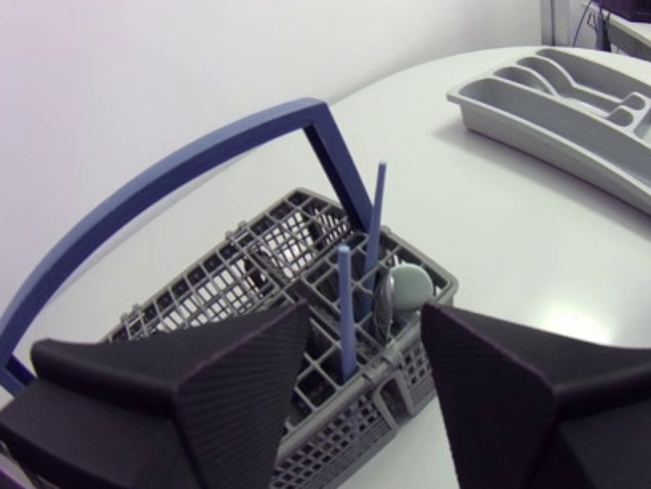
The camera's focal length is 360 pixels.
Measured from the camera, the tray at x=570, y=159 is 0.329 m away.
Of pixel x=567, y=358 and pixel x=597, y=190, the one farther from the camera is pixel x=597, y=190.
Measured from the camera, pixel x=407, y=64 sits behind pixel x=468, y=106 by 0.303 m.
